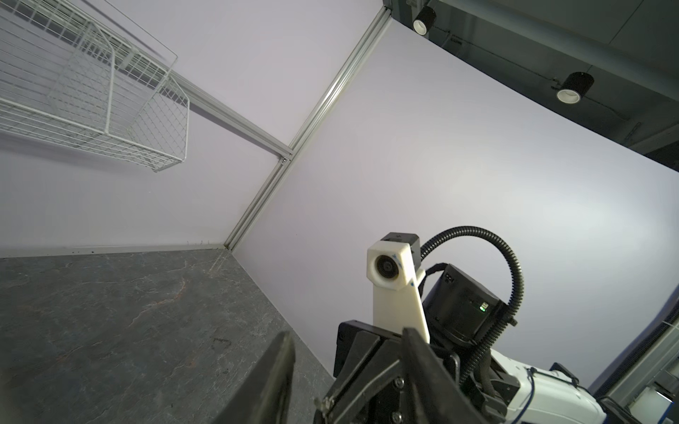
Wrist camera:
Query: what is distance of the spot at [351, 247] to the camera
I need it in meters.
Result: 0.760 meters.
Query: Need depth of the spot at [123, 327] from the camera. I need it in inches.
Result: 16.9 inches.
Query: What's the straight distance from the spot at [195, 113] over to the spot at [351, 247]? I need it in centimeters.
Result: 53.0 centimeters.
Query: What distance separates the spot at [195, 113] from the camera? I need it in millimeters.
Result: 539 millimeters.
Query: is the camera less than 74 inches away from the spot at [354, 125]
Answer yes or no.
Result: Yes.
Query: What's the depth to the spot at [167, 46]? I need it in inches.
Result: 16.2 inches.
